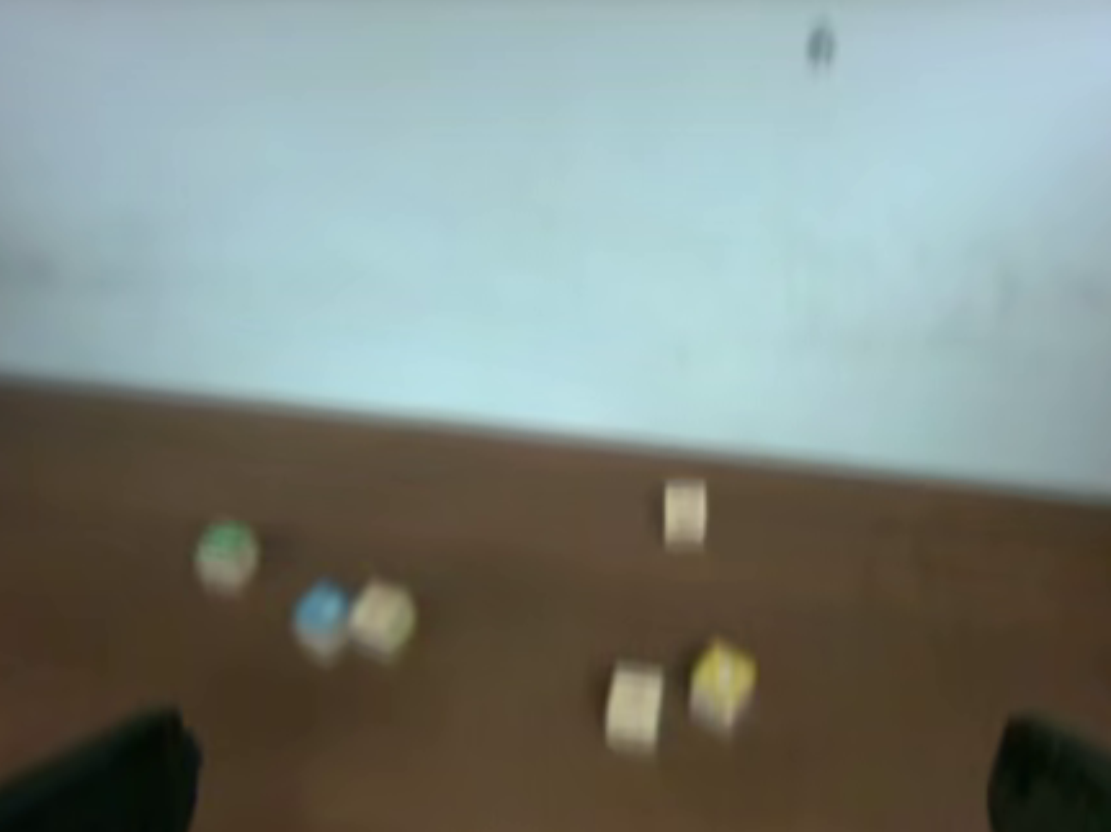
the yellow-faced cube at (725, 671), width 38mm
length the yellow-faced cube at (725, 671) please 54mm
